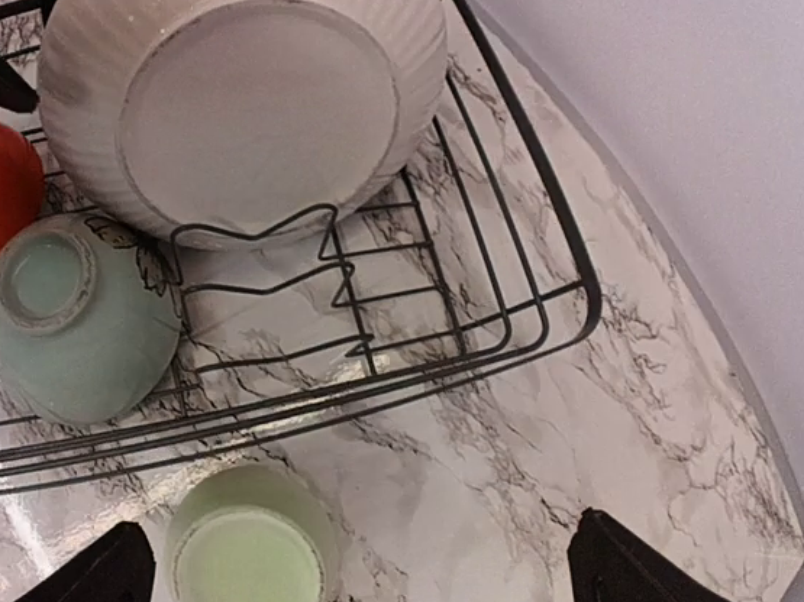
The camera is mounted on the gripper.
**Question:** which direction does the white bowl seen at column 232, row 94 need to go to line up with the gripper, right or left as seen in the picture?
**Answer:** right

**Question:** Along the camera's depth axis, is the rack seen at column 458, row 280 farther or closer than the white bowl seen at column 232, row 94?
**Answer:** farther

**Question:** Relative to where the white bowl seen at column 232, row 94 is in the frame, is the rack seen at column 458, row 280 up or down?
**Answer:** down

